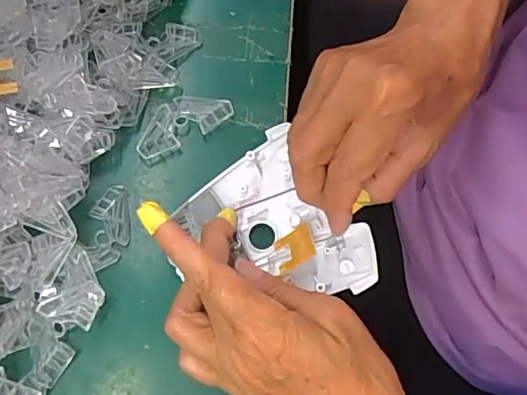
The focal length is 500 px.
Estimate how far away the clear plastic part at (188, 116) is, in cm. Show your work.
Edge pixels: (136, 151), (230, 101)
Actual span ≈ 7.1 cm
Apparent span = √((230 - 136)² + (151 - 101)²) = 106 px
Distance from the camera = focal length · actual span / apparent span = 500 · 7.1 / 106 = 33.5 cm
